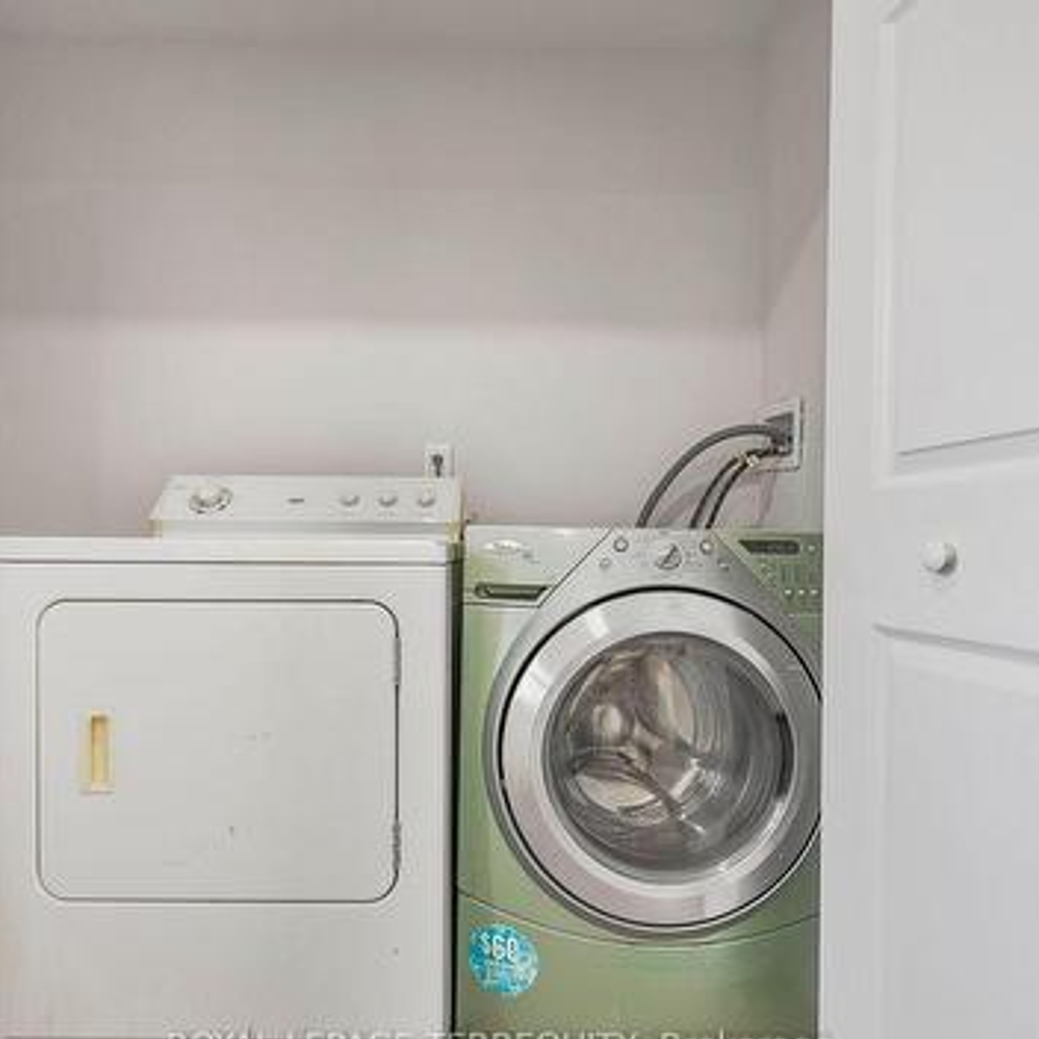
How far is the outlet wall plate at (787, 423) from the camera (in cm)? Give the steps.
Edges: (785, 399), (785, 470)
Physical span ≈ 16.3 cm
Apparent span = 470 - 399 = 71 px
Focal length ≈ 940 px
Depth = focal length · physical span / apparent span = 940 · 16.3 / 71 = 215.8 cm
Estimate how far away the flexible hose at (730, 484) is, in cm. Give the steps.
Edges: (754, 453), (703, 526)
Physical span ≈ 23.6 cm
Apparent span = √((754 - 703)² + (526 - 453)²) = 89 px
Depth = focal length · physical span / apparent span = 940 · 23.6 / 89 = 249.3 cm
